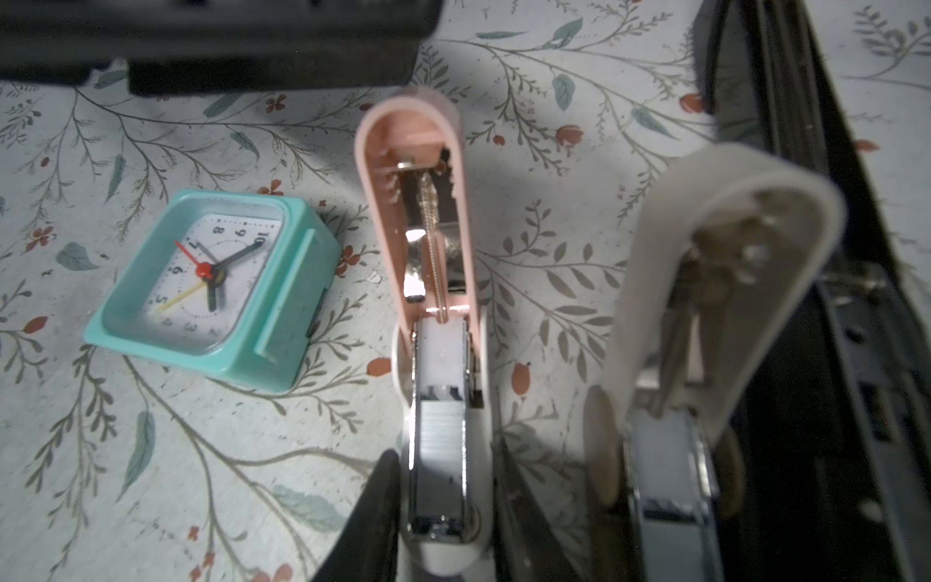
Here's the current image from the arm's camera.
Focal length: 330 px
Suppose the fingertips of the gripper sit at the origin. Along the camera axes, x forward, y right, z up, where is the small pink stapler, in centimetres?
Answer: -2.7, -0.7, 7.8
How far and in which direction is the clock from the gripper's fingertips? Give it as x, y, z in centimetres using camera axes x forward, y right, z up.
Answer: 1.3, -7.6, 4.4
